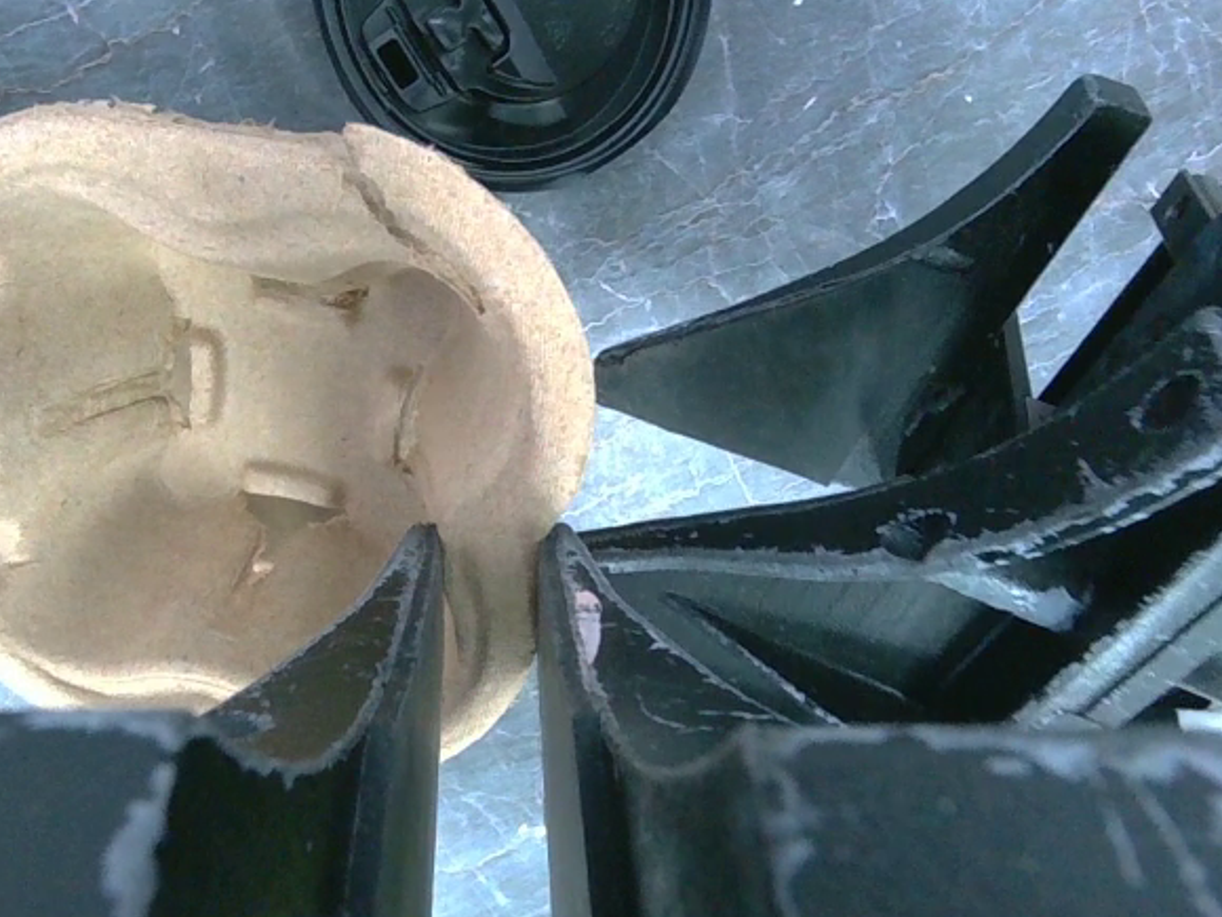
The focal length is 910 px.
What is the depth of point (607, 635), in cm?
9.6
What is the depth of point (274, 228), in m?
0.122
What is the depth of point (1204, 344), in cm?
10.2
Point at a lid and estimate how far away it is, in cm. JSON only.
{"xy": [510, 26], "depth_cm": 21.7}
